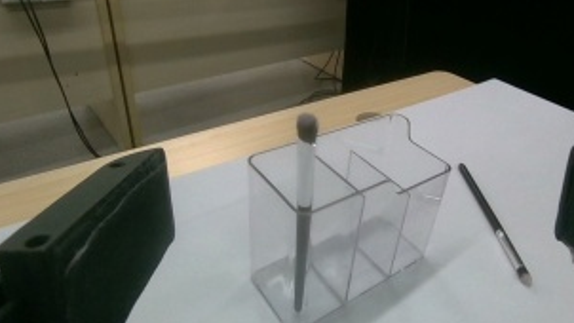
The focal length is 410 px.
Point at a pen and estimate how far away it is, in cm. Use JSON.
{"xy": [517, 265], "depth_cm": 32.0}
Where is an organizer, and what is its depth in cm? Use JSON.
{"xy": [358, 240], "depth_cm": 24.6}
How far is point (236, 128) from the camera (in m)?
0.513
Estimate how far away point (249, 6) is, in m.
1.583
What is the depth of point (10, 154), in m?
1.418
